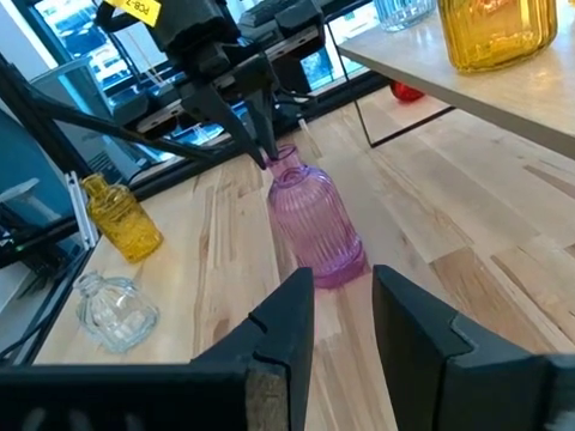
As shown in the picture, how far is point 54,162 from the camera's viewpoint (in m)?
0.716

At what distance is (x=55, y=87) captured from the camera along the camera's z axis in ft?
5.464

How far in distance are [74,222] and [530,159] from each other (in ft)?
2.577

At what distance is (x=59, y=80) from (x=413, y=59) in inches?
71.01

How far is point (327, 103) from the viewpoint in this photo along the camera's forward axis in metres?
0.745

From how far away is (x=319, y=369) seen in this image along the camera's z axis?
0.290 metres

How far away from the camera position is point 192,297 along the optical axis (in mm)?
438

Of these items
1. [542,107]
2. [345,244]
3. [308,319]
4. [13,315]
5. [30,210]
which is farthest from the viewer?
[13,315]

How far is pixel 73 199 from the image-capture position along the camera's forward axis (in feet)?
2.358

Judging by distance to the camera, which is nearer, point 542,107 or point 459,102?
point 542,107

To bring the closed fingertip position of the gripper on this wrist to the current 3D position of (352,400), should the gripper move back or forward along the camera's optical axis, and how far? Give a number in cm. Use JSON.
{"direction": "forward", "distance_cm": 15.0}

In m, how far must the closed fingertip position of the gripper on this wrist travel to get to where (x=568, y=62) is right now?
0.186

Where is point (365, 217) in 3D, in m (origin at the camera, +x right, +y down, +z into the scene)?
(0.086, 0.002, 0.418)

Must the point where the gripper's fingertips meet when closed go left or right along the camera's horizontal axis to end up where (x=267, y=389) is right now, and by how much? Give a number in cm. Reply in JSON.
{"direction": "left", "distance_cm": 1.9}

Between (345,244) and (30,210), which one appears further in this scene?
(30,210)

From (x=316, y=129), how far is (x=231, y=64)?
0.404m

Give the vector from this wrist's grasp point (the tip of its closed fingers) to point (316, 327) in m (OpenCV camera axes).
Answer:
(0.009, 0.075, 0.216)

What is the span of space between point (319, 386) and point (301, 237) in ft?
0.372

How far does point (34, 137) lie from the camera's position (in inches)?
27.18

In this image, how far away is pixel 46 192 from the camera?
1.860 meters

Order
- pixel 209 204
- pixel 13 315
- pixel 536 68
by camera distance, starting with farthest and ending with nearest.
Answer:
pixel 13 315
pixel 209 204
pixel 536 68

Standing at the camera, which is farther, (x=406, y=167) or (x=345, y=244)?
(x=406, y=167)

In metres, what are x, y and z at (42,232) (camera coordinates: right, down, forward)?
(-0.500, 0.036, 0.817)

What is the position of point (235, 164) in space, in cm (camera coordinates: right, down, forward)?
(-9.5, -9.4, 72.4)

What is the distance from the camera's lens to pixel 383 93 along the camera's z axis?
2.286 ft

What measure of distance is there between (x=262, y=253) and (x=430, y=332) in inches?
15.21

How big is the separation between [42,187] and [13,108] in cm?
136.9
